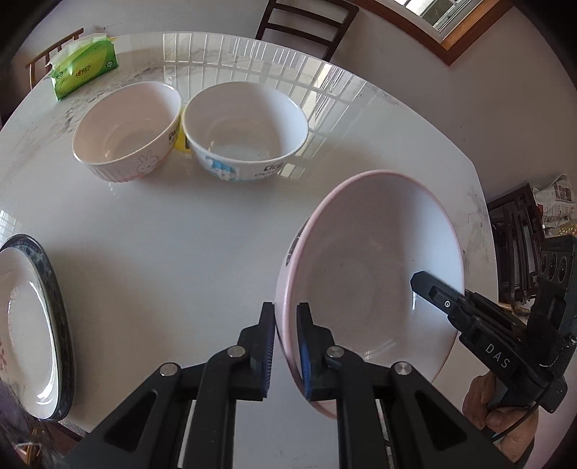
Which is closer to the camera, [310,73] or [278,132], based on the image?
[278,132]

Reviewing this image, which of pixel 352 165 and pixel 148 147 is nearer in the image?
pixel 148 147

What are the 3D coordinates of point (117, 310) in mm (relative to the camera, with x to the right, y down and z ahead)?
(-147, 53, 148)

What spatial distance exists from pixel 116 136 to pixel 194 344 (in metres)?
0.233

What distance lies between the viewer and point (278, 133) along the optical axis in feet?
0.706

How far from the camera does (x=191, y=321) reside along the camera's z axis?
0.168 meters

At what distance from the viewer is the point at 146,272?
0.165m

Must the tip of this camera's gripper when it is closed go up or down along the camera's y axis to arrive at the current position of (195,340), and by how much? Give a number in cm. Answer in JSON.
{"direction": "down", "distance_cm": 4.2}

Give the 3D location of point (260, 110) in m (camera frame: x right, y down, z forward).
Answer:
(-0.026, -0.148, 0.201)

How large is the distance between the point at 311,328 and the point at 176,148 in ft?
0.724

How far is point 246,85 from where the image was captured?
0.177m

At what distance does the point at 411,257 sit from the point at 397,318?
5.1 centimetres

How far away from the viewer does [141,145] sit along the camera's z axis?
0.189m

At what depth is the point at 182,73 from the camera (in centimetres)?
23.3

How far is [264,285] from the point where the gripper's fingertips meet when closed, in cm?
6.6

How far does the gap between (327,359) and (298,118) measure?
0.653 feet

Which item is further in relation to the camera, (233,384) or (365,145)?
(365,145)

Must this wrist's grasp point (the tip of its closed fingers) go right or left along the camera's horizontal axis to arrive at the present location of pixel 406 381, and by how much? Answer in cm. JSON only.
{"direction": "right", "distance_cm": 4.1}

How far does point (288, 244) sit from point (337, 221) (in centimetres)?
7.7

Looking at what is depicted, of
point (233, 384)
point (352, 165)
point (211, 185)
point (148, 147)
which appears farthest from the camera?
point (352, 165)

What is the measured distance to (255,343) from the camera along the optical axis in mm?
82

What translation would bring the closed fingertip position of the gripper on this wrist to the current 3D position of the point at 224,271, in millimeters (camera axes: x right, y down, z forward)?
(-52, -16, 56)

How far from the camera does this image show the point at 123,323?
0.483 feet

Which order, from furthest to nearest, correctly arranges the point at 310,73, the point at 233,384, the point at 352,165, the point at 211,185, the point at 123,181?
1. the point at 310,73
2. the point at 352,165
3. the point at 211,185
4. the point at 123,181
5. the point at 233,384

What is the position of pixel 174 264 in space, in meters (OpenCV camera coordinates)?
(-0.095, 0.013, 0.175)

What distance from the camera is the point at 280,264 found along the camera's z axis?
0.204m

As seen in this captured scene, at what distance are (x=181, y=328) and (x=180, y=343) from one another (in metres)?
0.013
